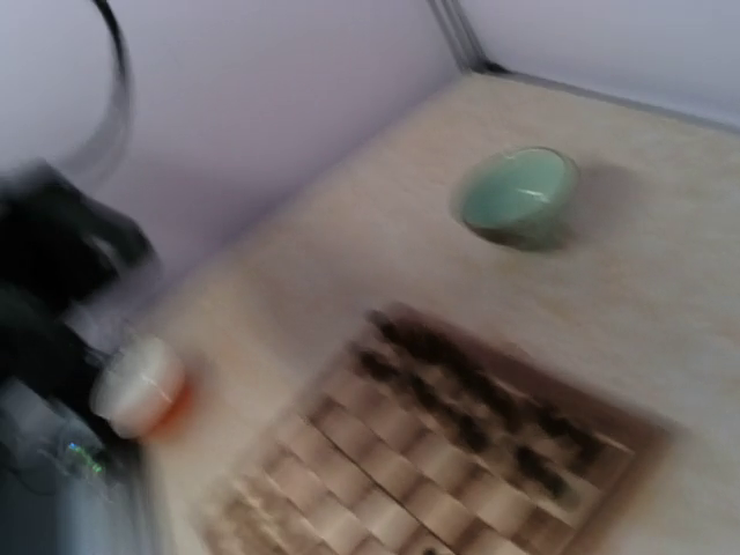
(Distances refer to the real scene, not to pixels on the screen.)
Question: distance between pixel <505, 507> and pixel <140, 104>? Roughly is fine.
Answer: 74 cm

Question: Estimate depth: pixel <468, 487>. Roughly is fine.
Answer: 39 cm

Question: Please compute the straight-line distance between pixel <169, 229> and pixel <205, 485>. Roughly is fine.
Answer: 46 cm

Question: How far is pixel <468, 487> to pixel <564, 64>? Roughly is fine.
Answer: 62 cm

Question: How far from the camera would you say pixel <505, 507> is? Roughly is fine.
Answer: 37 cm

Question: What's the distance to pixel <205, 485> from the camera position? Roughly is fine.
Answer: 58 cm

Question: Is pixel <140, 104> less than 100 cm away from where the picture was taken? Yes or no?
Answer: yes

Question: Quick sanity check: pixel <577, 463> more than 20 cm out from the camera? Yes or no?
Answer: yes

